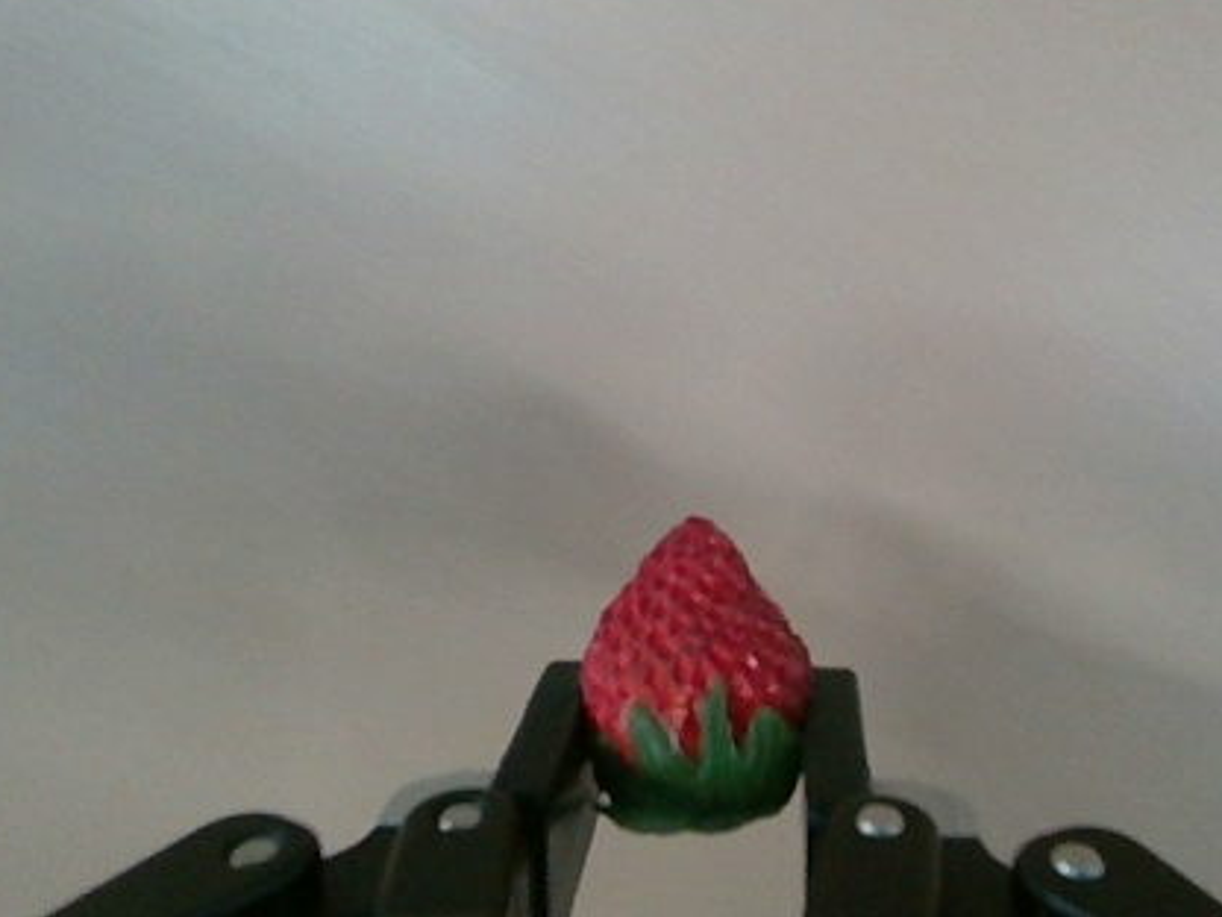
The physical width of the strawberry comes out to 3.0cm.
